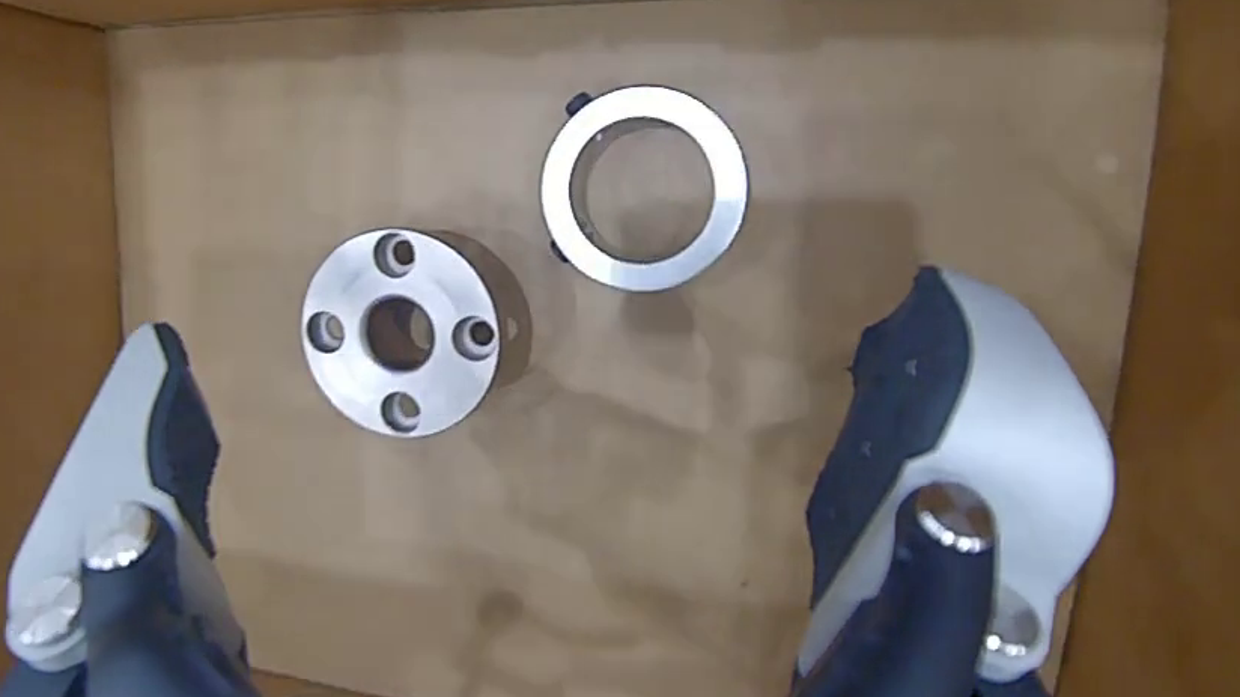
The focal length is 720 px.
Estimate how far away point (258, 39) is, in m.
0.217
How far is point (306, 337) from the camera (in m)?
0.204
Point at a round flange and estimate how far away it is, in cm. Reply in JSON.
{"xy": [655, 104], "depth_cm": 16.9}
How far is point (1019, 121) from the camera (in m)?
0.159
